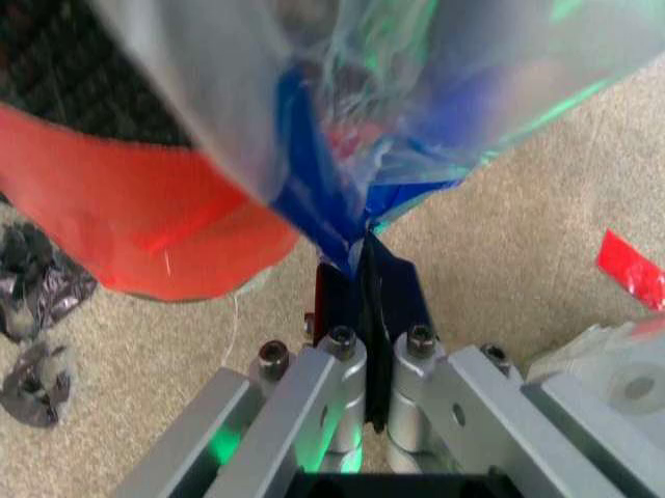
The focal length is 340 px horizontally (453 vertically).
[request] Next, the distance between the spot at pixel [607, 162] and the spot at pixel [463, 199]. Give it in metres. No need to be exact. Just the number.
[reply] 0.23
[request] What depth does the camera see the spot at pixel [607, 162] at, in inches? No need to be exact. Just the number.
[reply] 18
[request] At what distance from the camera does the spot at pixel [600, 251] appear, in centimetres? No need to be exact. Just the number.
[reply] 42
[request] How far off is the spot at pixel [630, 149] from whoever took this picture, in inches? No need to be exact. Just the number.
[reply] 19
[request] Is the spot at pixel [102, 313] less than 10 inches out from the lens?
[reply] no
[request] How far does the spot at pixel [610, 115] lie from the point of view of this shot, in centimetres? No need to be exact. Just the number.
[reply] 49
